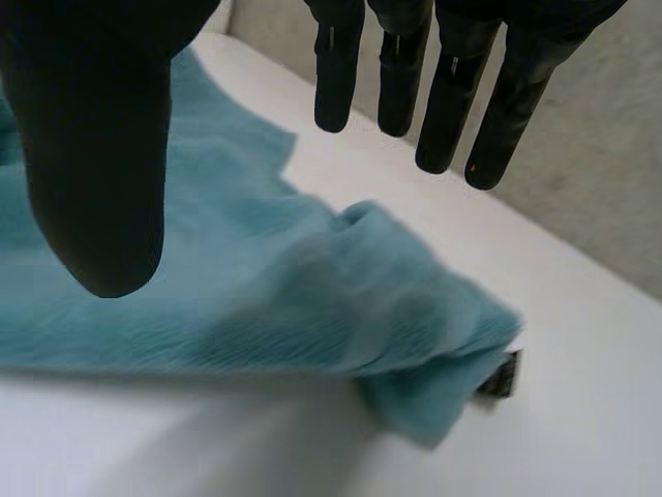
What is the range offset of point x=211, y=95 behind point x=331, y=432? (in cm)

~27.8 cm

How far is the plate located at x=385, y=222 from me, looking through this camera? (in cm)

I don't see any plate in this image.

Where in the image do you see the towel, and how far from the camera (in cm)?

x=414, y=342, 19.9 cm

